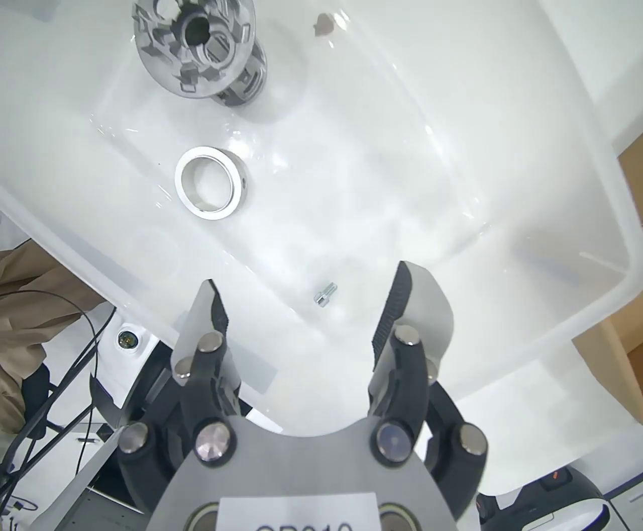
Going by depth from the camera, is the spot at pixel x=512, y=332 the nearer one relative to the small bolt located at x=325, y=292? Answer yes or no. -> Yes
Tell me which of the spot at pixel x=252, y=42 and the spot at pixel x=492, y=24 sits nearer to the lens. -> The spot at pixel x=252, y=42
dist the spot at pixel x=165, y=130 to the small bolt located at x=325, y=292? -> 17.7 centimetres
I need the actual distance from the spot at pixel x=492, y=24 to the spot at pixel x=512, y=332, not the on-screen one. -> 18.5 centimetres
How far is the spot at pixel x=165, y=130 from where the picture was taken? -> 17.2 centimetres
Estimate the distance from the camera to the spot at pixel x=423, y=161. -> 16.5 centimetres
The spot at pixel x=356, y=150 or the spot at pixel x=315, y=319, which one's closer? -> The spot at pixel x=356, y=150
